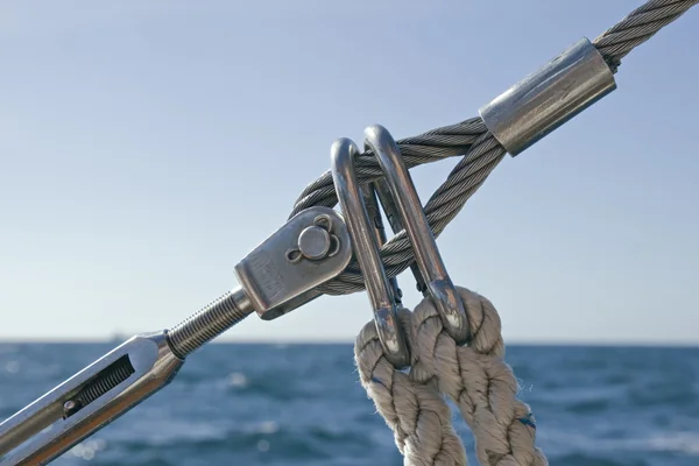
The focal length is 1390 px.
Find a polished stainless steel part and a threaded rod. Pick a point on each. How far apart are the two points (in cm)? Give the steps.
Polished stainless steel part: pixel (368, 253), depth ~ 56.3 cm
Threaded rod: pixel (209, 323), depth ~ 58.4 cm
Gap in the image plane ~ 7.3 cm
Depth gap = 58.4 - 56.3 = 2.1 cm
Total distance = sqrt(gap in the image plane**2 + depth gap**2) = sqrt(7.3**2 + 2.1**2) = 7.6 cm
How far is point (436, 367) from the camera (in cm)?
56.4
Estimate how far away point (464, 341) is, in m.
0.569
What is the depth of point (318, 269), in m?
0.572
